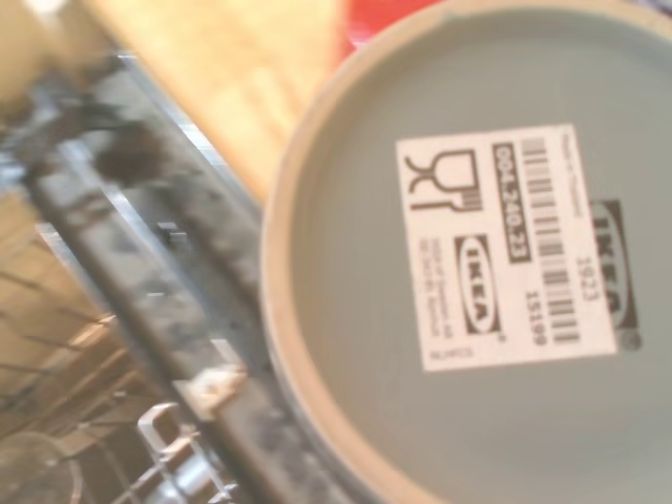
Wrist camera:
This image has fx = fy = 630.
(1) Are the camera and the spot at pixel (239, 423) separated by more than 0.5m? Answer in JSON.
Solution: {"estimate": false}
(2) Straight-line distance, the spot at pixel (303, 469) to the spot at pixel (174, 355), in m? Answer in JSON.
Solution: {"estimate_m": 0.095}
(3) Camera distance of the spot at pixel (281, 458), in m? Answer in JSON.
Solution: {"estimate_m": 0.333}
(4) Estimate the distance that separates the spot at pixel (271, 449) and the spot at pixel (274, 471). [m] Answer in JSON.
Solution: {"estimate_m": 0.011}
